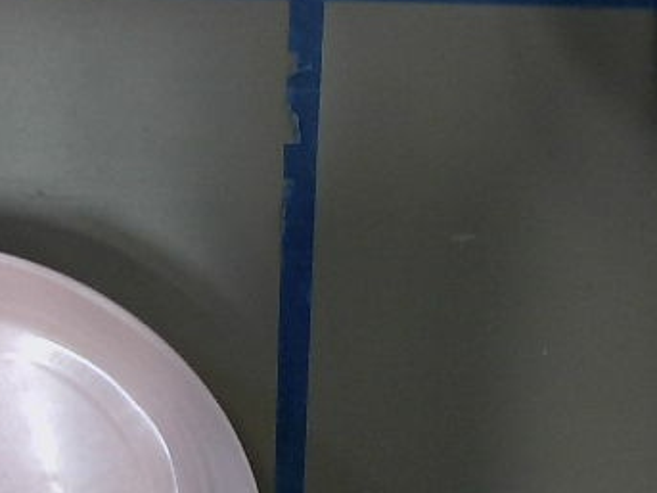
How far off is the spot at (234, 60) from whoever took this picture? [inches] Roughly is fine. 10
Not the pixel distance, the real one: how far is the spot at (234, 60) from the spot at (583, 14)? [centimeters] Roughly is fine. 10
